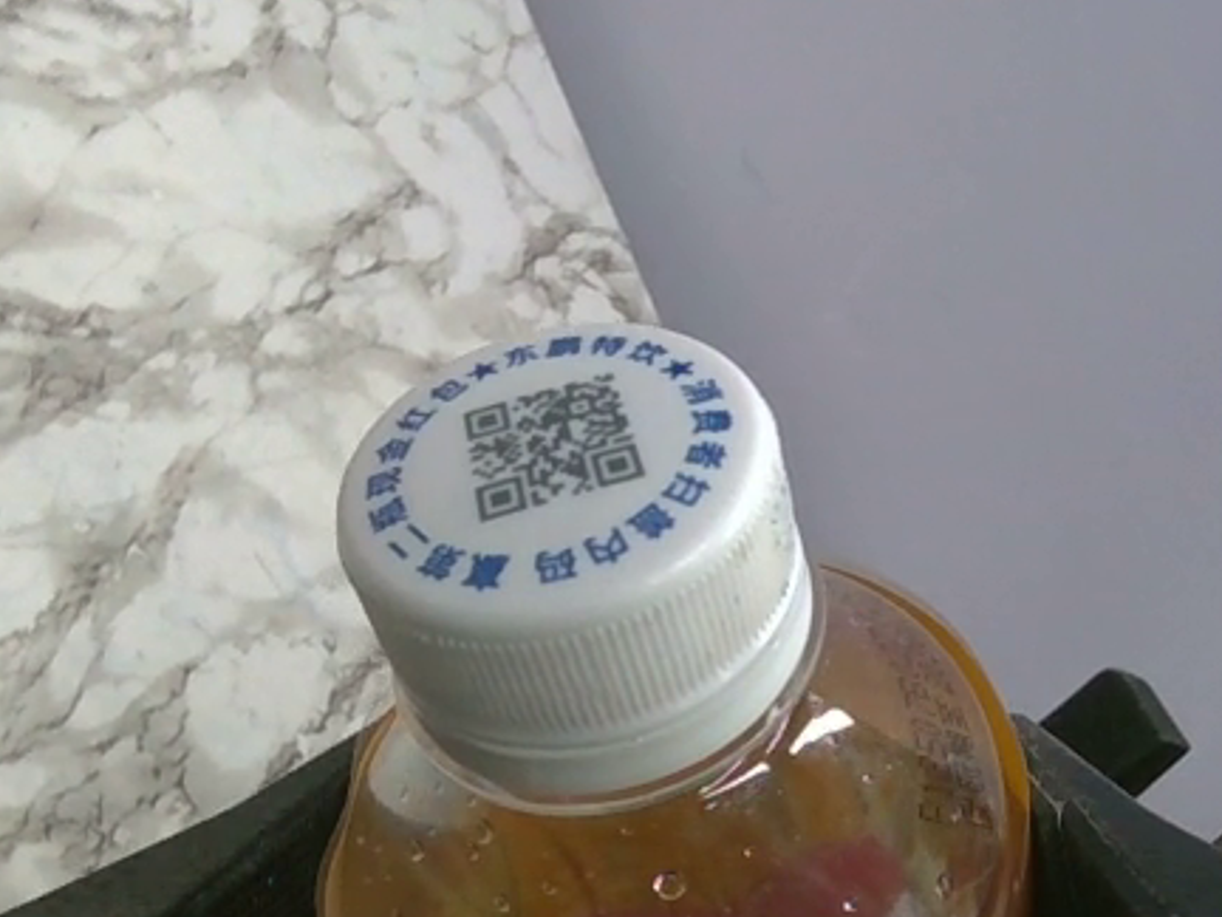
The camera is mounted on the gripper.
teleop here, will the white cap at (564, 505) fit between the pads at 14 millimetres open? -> no
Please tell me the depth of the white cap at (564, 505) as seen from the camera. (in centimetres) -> ~8.1 centimetres
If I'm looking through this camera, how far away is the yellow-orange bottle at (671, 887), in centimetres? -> ~9.3 centimetres
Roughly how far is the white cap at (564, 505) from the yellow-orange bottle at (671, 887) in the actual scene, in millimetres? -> ~31 millimetres
